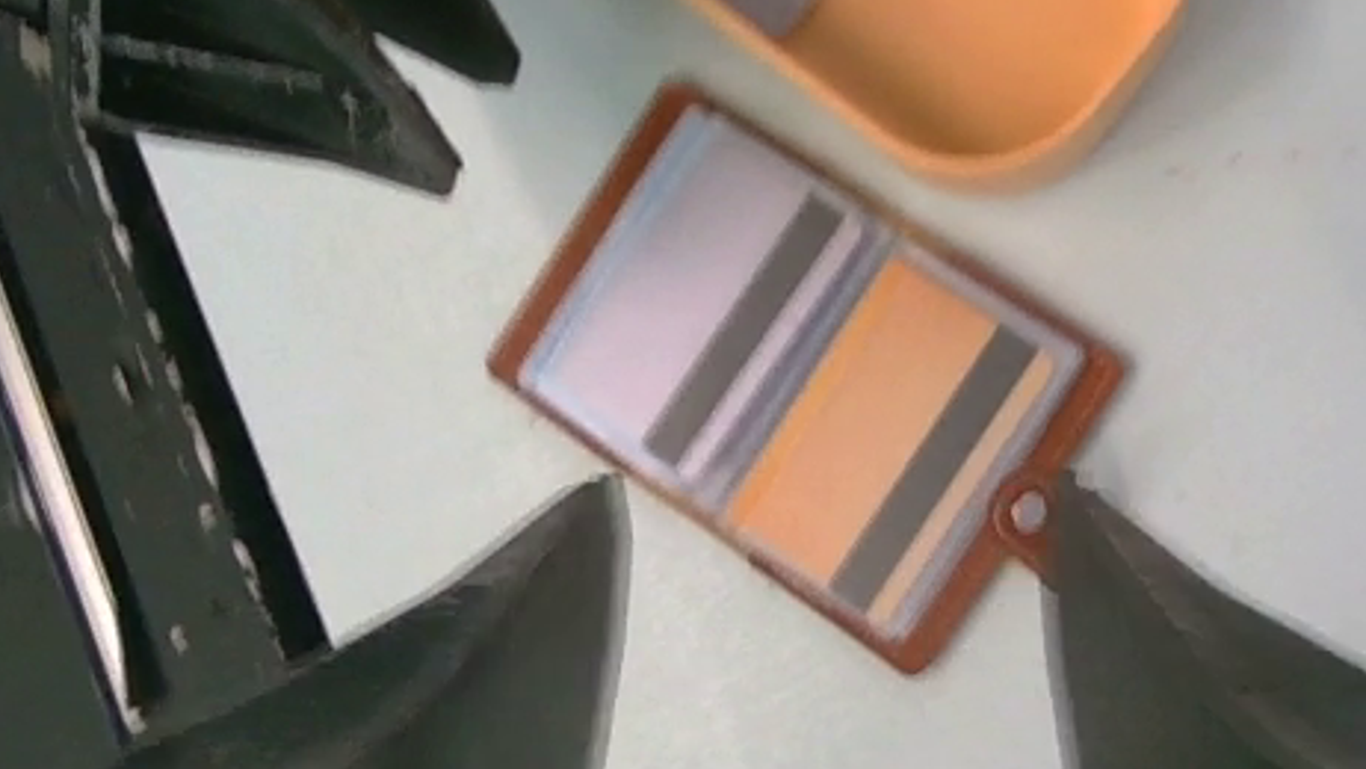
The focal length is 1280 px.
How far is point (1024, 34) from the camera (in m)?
0.357
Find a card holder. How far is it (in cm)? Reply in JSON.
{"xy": [811, 374], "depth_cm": 35.3}
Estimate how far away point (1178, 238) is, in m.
0.348
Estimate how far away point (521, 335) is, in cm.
37.7
